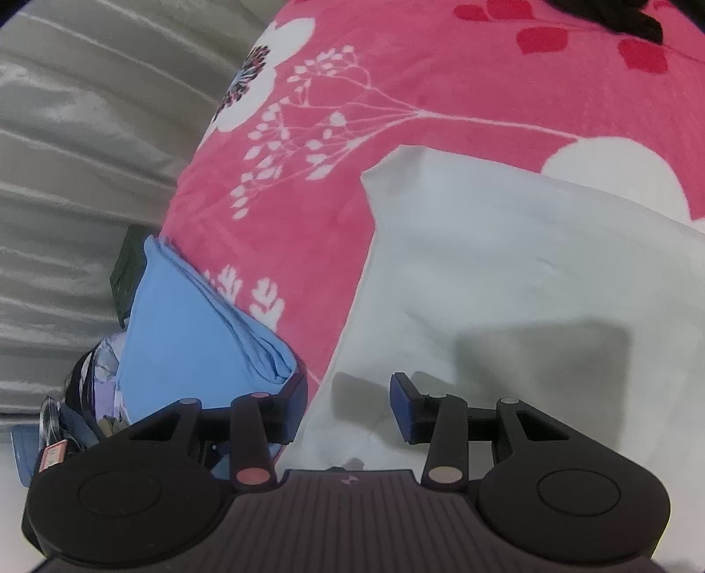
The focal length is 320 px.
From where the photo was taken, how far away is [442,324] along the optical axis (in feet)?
0.583

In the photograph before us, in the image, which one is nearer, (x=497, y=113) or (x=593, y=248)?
(x=593, y=248)

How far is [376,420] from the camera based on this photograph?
18.9 centimetres

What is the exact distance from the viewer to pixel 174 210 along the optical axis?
363 mm

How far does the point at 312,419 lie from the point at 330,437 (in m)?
0.018

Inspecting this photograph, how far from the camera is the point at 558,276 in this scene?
0.148 metres

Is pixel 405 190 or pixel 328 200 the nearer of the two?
pixel 405 190

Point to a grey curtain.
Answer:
(75, 146)

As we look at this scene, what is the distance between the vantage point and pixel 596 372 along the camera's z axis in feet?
0.417

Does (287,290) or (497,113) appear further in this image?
(287,290)

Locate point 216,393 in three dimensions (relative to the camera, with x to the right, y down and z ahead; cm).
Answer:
(-11.5, 7.7, 26.0)

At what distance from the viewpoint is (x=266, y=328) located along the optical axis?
0.810 feet

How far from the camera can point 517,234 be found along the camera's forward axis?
16.2 centimetres

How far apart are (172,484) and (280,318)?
20.0cm

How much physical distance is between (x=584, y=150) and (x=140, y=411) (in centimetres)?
48.4

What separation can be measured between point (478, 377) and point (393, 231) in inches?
3.87

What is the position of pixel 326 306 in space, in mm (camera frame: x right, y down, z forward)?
(-16, 2, 225)

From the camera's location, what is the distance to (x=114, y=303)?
100.7 centimetres
